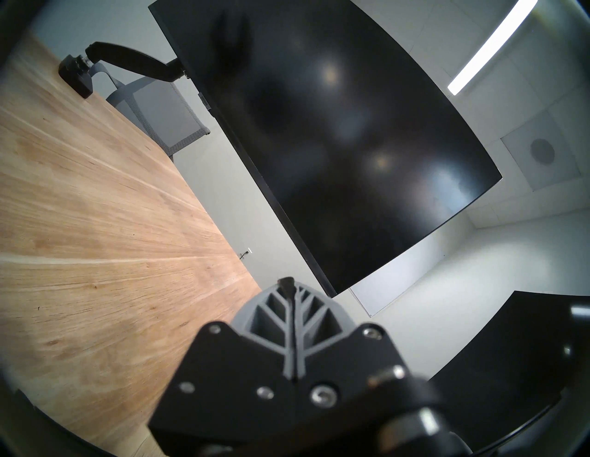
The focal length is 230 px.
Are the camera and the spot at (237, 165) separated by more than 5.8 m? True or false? false
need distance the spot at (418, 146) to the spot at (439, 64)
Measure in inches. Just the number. 90.9
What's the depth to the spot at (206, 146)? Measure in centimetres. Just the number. 281.4
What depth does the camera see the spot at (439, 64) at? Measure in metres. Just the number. 1.772
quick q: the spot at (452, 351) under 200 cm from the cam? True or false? true
